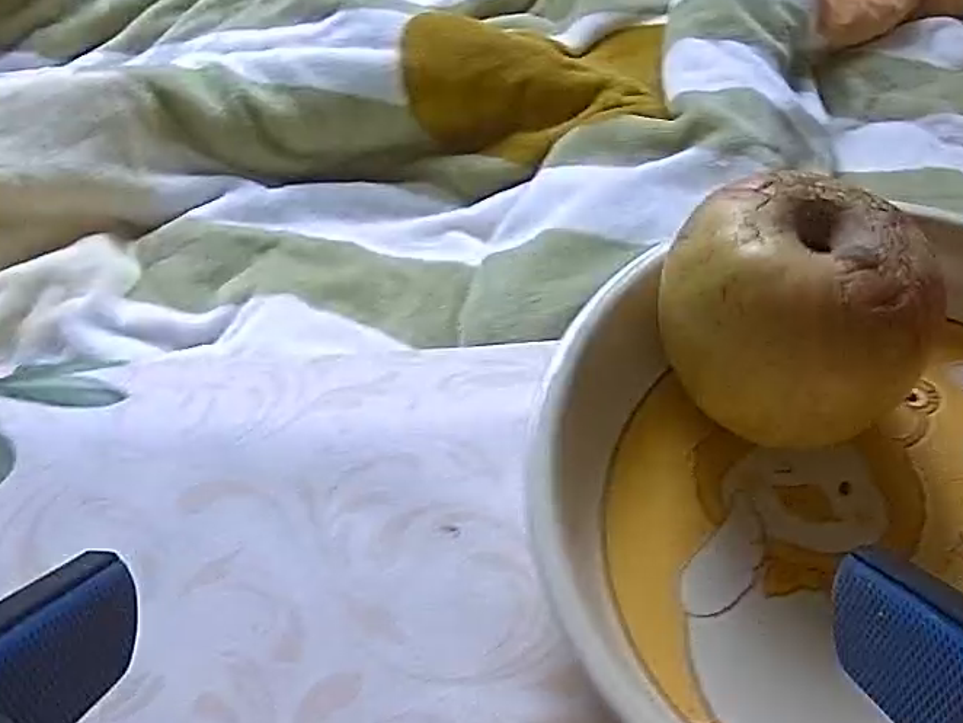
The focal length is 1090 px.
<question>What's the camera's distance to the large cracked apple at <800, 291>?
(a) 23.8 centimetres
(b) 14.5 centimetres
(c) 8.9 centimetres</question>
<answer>a</answer>
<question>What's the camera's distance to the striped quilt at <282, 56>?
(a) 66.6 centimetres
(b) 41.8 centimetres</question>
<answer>a</answer>
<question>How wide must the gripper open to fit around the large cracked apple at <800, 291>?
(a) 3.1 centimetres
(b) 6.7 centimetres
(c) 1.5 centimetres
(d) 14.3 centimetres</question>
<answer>b</answer>
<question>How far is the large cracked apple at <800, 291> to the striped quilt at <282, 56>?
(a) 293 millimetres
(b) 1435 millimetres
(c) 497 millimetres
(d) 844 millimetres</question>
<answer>c</answer>
